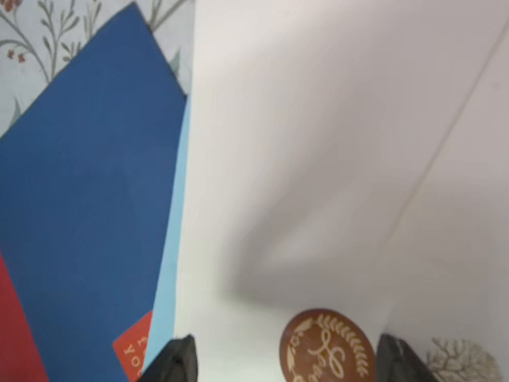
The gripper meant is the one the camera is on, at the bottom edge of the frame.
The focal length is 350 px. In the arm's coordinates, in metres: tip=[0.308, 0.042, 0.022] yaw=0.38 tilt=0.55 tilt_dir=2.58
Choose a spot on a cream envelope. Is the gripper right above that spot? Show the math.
Cream envelope: pixel (349, 49)
Going straight down, the gripper lands at: (299, 343)
Error right in the image ≈ 0.015 m
Error up in the image ≈ 0.080 m
Image right, in the arm's axes = (cos(yaw), sin(yaw)) = (cos(0.38), sin(0.38)) = (0.929, 0.371)
Image up, in the arm's axes = (-sin(yaw), cos(yaw)) = (-0.371, 0.929)
Move = error right × image right + error up × image up = 0.015 × (0.929, 0.371) + 0.080 × (-0.371, 0.929) = (-0.016, 0.080) m
Goal = tip + move = (0.308, 0.042) + (-0.016, 0.080) = (0.292, 0.122) m
Length of the move = √((-0.016)² + 0.080²) = 0.082 m
Lined up (within 0.02 m)? 0.082 ≥ 0.02, so no
